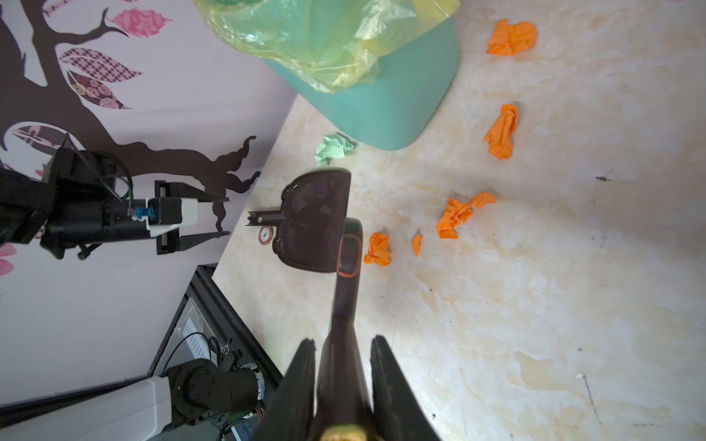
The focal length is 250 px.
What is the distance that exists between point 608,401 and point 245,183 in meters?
0.67

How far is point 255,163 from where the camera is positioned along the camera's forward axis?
636 mm

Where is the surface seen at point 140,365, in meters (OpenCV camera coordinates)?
(-0.492, 0.356, 0.603)

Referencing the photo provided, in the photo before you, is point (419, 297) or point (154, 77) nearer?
point (419, 297)

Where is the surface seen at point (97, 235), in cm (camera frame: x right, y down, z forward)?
(-32.6, 3.3, 33.0)

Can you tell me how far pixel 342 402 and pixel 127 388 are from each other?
361mm

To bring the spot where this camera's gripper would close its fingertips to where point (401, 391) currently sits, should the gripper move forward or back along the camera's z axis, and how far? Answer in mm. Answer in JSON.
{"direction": "back", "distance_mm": 34}

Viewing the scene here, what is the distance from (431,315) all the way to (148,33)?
1.962 ft

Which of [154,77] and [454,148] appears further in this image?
[154,77]

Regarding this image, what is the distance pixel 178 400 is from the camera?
305mm

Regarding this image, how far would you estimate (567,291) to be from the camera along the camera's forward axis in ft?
0.80

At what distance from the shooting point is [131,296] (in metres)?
0.54

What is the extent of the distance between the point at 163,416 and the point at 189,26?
0.57 m

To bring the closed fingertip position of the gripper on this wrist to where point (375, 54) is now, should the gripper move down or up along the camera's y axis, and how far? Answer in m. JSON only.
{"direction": "up", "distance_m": 0.168}

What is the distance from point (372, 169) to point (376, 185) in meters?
0.03

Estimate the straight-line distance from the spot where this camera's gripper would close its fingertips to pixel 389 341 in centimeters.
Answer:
26.0

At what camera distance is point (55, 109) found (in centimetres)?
37.1

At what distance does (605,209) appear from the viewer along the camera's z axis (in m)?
0.24

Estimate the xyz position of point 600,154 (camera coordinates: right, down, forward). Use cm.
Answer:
(26.8, -5.3, 25.8)

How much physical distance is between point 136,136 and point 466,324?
59.6 centimetres

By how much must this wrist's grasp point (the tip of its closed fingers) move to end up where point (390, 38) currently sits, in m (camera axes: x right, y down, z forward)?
(0.039, -0.177, 0.101)

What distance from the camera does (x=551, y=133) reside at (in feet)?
0.94

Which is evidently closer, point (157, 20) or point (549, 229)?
point (549, 229)

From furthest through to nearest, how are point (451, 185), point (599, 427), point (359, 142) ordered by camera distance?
point (359, 142) → point (451, 185) → point (599, 427)

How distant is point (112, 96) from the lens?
409 millimetres

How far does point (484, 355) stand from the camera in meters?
0.27

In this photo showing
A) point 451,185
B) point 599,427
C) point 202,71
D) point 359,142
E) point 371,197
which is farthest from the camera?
point 202,71
